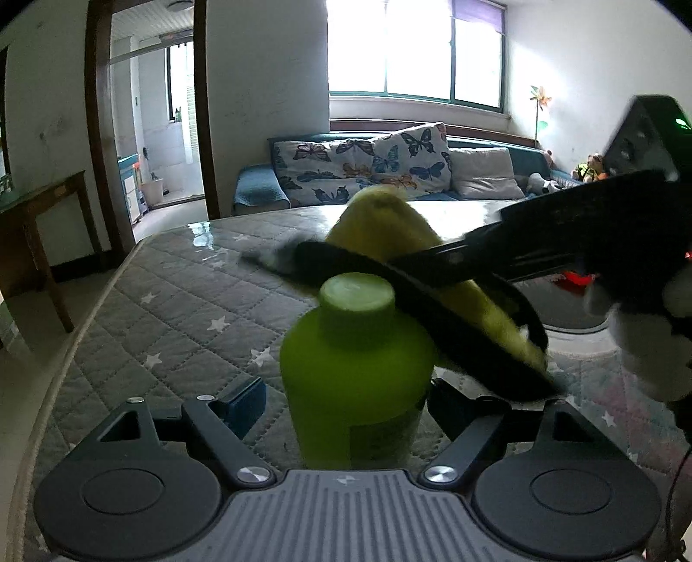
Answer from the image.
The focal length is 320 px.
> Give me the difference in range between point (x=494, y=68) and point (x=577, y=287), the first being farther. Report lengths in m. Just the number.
1.92
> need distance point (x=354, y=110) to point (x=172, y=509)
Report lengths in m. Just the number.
2.73
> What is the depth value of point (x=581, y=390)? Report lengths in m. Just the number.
0.20
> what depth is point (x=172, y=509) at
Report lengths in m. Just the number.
0.04
